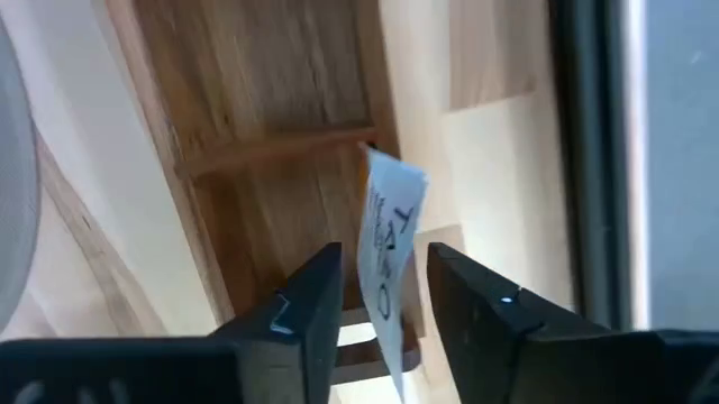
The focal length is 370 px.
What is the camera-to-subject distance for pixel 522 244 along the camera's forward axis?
0.19 metres

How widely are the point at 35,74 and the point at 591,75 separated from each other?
235 millimetres

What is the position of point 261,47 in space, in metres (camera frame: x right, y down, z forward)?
(-0.040, -0.065, 0.153)

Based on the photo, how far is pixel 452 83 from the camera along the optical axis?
0.538ft

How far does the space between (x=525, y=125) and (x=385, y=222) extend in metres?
0.11

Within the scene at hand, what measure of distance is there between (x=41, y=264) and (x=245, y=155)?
0.397ft

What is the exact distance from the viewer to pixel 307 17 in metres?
0.15

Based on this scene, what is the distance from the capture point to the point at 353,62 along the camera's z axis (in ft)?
0.52

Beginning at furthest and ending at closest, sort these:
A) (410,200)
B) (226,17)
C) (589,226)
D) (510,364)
1. (589,226)
2. (226,17)
3. (410,200)
4. (510,364)

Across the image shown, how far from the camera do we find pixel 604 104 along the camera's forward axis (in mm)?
153

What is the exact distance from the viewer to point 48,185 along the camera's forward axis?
16.9 cm

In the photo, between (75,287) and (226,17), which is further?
(75,287)

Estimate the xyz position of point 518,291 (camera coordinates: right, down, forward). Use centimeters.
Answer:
(3.3, 1.9, 7.5)

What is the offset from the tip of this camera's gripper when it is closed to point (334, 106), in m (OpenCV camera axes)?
(-0.021, -0.061, 0.053)

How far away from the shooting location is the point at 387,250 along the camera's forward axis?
0.320 feet

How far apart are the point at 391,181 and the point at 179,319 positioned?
154mm

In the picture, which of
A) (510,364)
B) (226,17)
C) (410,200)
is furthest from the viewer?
(226,17)

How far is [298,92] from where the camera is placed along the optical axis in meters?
0.16

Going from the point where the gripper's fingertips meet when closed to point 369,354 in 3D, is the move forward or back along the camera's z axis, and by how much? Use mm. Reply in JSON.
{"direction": "forward", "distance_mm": 22}

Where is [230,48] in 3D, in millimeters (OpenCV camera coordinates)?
(-53, -64, 153)

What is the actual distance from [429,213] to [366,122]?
0.06m

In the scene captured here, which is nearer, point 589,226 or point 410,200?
point 410,200

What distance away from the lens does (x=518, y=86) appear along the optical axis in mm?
165

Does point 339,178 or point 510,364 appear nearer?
point 510,364

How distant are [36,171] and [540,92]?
235 millimetres

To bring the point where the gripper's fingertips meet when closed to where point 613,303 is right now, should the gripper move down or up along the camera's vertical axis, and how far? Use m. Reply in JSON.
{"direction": "down", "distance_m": 0.034}

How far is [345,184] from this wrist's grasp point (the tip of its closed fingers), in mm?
68
